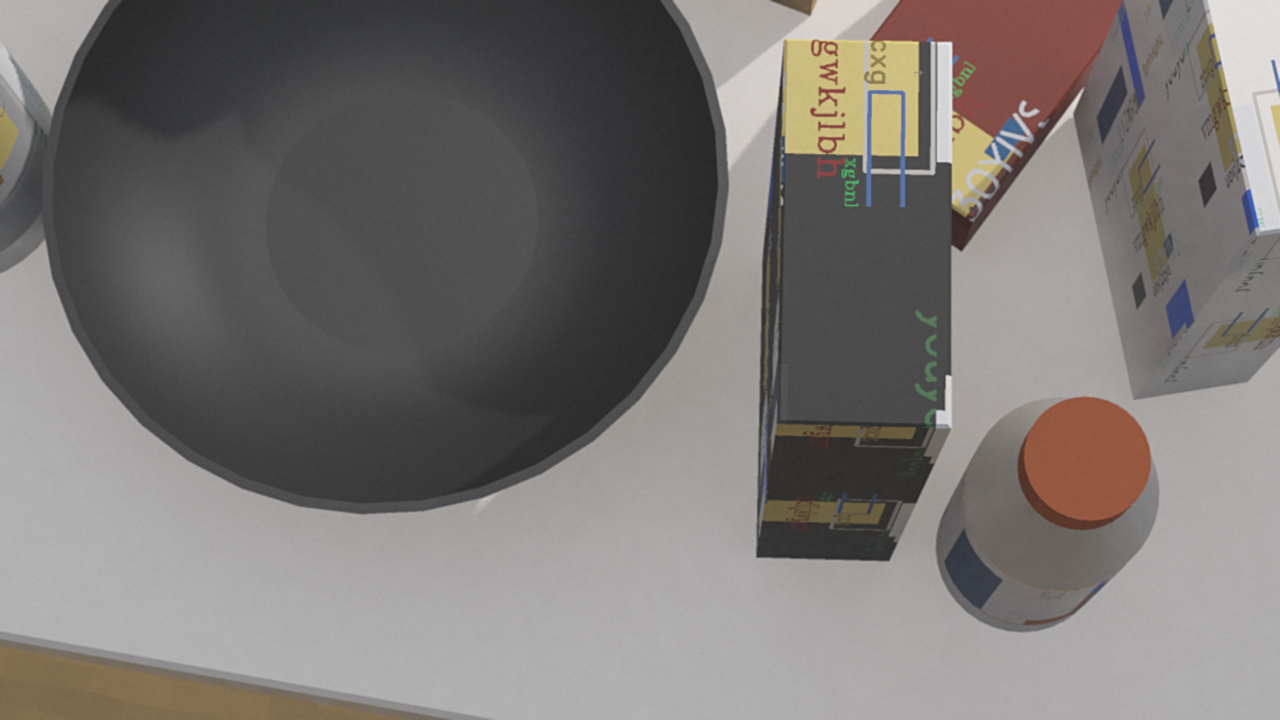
Pick the nearer of pixel (79, 709) and pixel (958, 199).
=> In the comparison between pixel (79, 709) and pixel (958, 199), the closer to the camera is pixel (958, 199).
Is the bowl located at (383, 232) or is the box located at (854, 296) the farther one from the camera?
=> Of the bowl located at (383, 232) and the box located at (854, 296), the camera is farther from the bowl.
Find the distance between the bottle located at (1047, 512) and the camera. (Unit: mm)
=> The bottle located at (1047, 512) has a depth from the camera of 593 mm.
The bottle located at (1047, 512) is how far from pixel (771, 97)? (Unit: mm)
=> The straight-line distance between pixel (771, 97) and the bottle located at (1047, 512) is 200 mm.
Is distance camera to pixel (771, 97) smaller than 300 mm? Reply YES or NO.
=> NO
Find the distance between pixel (343, 301) and the camera. (Unit: mm)
=> The scene depth at pixel (343, 301) is 730 mm.
Give me the direct distance from the bowl located at (383, 232) to the box located at (854, 296). (Unit: mm)
=> Between the bowl located at (383, 232) and the box located at (854, 296), the distance is 224 mm.
Say whether pixel (961, 503) is located less than 260 mm from the camera that shot this. Reply YES or NO.
=> NO
